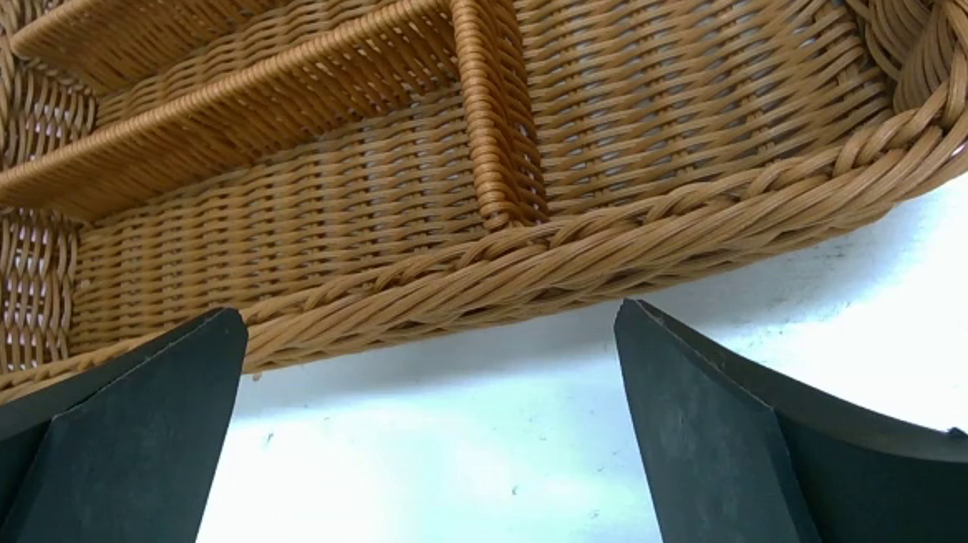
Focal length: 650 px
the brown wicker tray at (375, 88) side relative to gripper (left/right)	Left.
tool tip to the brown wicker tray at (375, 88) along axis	0.13 metres.
